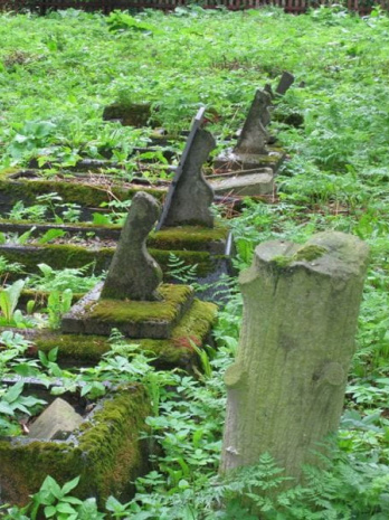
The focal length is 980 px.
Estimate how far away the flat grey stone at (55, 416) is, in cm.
421.5
